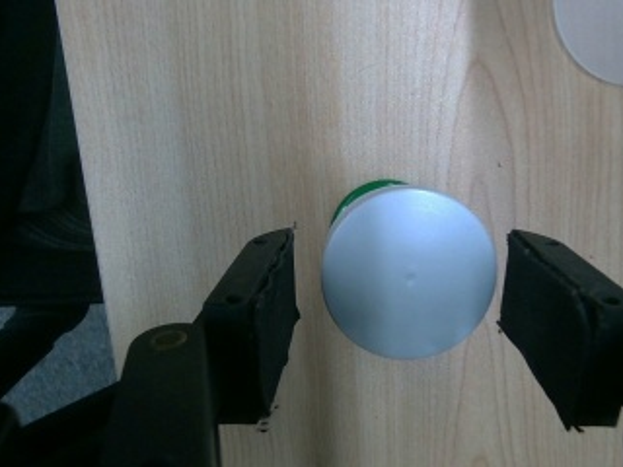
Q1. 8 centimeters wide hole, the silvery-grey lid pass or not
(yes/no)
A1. Yes

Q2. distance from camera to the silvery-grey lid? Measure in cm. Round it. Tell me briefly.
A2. I'd estimate 10 centimeters.

